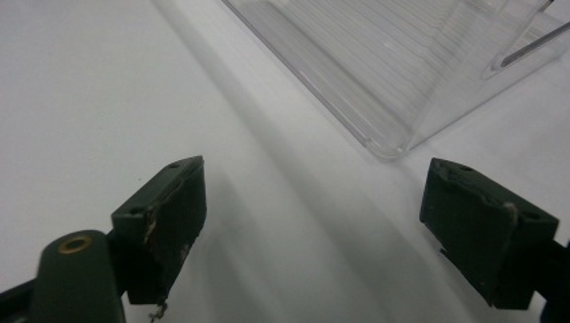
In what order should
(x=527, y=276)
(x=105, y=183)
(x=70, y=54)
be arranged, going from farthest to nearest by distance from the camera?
(x=70, y=54), (x=105, y=183), (x=527, y=276)

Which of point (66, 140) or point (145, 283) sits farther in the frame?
point (66, 140)

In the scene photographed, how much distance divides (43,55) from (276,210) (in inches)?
5.96

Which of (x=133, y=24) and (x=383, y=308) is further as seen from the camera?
(x=133, y=24)

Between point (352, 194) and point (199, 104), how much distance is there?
8.2 cm

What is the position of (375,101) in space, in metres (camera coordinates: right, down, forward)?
(0.045, -0.029, 0.143)

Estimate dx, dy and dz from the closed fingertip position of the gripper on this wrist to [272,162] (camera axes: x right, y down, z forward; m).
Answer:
(-0.014, -0.006, 0.012)

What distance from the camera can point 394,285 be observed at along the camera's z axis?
10.0cm

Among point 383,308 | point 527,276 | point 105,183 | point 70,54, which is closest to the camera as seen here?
point 527,276

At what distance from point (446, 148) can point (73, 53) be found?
0.195m

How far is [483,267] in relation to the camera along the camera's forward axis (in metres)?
0.067

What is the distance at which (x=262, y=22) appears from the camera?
0.175 m

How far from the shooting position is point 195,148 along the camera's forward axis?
0.415ft

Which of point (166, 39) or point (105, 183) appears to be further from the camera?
point (166, 39)

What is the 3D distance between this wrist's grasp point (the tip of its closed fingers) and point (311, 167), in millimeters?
12

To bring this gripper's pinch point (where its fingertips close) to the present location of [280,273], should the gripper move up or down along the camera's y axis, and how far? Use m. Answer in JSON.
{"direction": "down", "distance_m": 0.032}

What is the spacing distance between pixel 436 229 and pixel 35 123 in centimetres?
16.8

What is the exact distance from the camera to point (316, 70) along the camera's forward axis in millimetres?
154

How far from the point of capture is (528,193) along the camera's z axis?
0.119 meters

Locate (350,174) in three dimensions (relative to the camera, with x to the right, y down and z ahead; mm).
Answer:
(27, 5, 122)

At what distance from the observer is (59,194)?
0.114 m

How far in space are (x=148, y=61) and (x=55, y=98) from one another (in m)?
0.047

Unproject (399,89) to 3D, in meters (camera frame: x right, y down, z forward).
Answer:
(0.059, -0.036, 0.148)

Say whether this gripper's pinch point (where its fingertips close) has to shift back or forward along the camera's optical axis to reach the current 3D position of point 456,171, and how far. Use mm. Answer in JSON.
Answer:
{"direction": "back", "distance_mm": 35}

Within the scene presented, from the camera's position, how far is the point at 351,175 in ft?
0.398

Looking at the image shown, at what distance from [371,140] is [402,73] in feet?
0.164

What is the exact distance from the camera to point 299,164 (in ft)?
0.406
